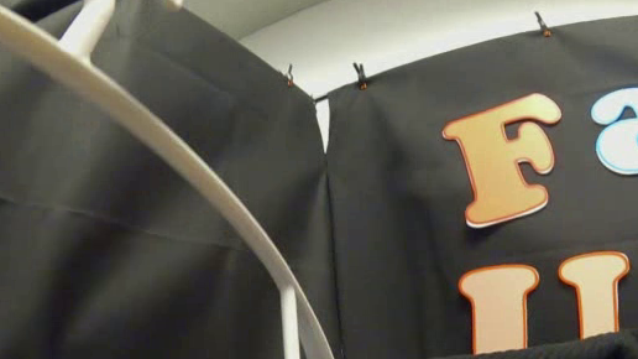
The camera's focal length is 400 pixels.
### How far back from the lens is the spot at (304, 116)? (Unit: millimeters)
~1101 mm

### depth from camera for the spot at (84, 212)
(Unit: millimeters)
~502 mm

### Is distance camera to the spot at (372, 280) smaller than 570 mm? Reply YES or NO.
NO

### What's the camera depth reading for the spot at (328, 149)? (Unit: millimeters)
~1097 mm

